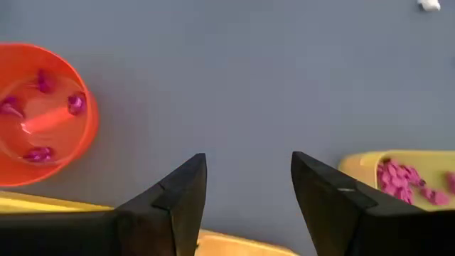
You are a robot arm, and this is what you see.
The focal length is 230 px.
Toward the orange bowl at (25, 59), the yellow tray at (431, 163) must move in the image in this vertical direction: up.
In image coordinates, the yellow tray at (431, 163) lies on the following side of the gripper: right.
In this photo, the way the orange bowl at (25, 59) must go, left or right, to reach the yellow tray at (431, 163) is right.
